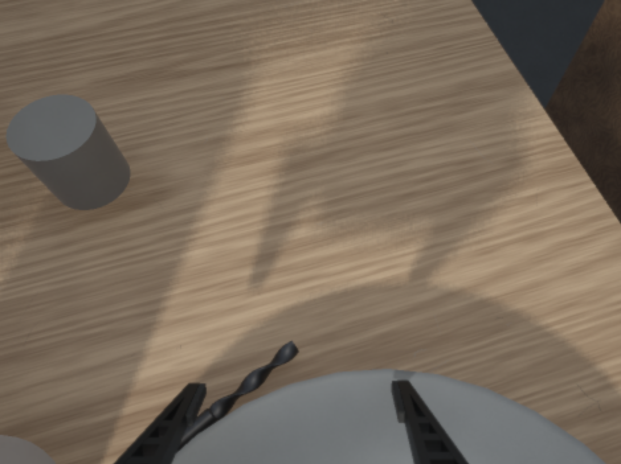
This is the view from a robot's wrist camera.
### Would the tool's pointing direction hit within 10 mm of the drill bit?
no

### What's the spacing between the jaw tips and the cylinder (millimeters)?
around 130 mm

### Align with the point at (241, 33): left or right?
left

